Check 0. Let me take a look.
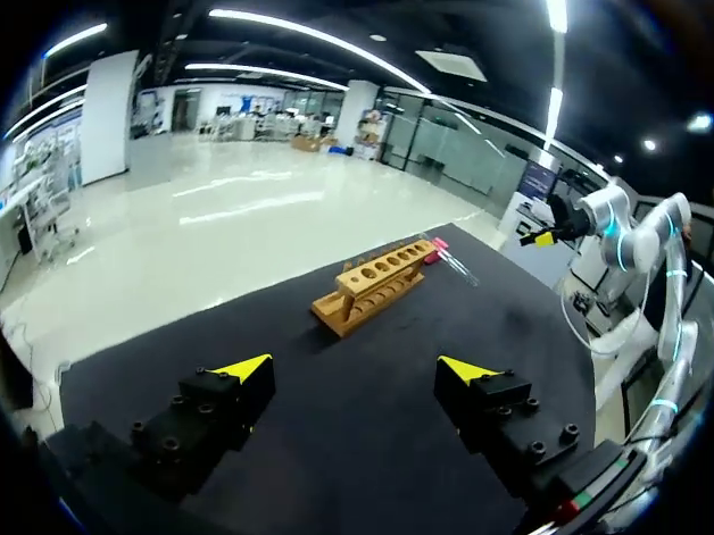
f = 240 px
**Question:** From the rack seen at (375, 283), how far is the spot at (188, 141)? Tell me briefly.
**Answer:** They're about 6.65 meters apart.

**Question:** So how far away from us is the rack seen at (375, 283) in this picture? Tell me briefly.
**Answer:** That's 0.31 meters.

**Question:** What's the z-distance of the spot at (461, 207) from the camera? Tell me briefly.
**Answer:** The depth is 4.47 meters.

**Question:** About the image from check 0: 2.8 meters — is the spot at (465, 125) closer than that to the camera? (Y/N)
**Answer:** N

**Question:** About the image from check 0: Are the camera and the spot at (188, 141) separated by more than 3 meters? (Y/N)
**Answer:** Y

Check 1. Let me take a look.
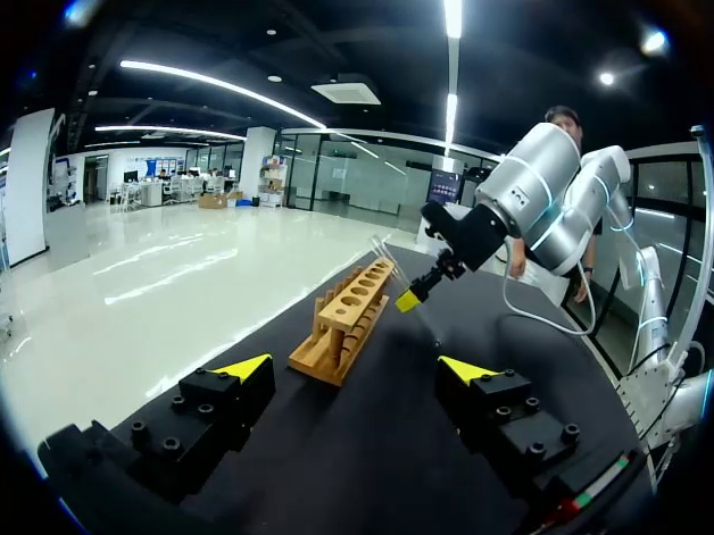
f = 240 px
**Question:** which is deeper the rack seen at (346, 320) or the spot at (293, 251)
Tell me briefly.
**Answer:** The spot at (293, 251), by depth.

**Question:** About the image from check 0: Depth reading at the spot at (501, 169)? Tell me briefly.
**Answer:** I'd estimate 4.58 meters.

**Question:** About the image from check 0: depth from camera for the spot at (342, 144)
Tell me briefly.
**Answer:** 6.24 meters from the camera.

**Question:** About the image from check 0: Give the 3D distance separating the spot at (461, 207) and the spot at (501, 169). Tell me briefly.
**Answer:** About 1.70 meters apart.

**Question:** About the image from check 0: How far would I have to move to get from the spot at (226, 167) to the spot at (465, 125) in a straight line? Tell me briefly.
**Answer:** Straight line: 5.35 meters.

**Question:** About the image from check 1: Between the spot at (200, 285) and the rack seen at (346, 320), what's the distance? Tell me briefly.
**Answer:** That's roughly 2.32 meters.

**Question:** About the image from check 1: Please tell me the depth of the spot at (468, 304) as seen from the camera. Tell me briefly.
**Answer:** About 0.52 meters from the camera.

